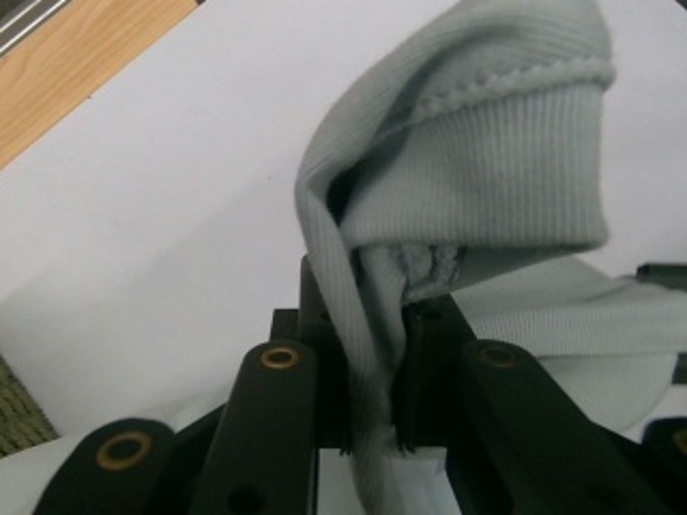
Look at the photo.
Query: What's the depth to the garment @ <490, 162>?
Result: 7.4 cm, roughly.
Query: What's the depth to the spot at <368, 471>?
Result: 8.8 cm, roughly.
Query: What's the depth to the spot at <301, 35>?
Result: 36.7 cm, roughly.
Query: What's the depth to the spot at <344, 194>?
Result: 8.7 cm, roughly.
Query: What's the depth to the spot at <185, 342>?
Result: 33.0 cm, roughly.
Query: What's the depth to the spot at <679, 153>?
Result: 36.3 cm, roughly.
